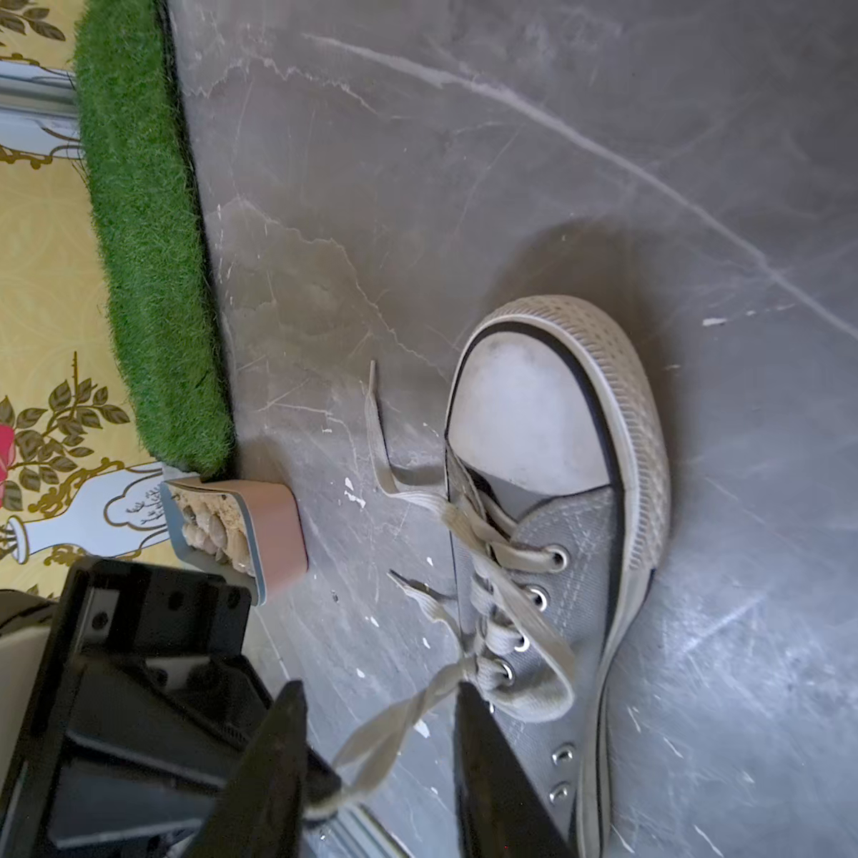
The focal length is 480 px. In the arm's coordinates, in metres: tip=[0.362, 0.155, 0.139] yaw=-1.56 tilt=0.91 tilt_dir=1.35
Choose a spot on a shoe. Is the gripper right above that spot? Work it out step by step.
Shoe: pixel (571, 533)
Going straight down, the gripper lands at: (620, 542)
Offset right in the picture ≈ -0.011 m
Offset up in the picture ≈ 0.001 m
Picture right, in the arm's axes = (cos(yaw), sin(yaw)) = (cos(-1.56), sin(-1.56)) = (0.011, -1.000)
Picture up, in the arm's axes = (-sin(yaw), cos(yaw)) = (1.000, 0.011)
Move = offset right · picture right + offset up · picture up = -0.011 · (0.011, -1.000) + 0.001 · (1.000, 0.011) = (0.001, 0.011) m
Target = tip + move = (0.362, 0.155) + (0.001, 0.011) = (0.363, 0.166) m
Distance to move = √(0.001² + 0.011²) = 0.011 m
Lined up (within 0.02 m)? 0.011 < 0.02, so yes
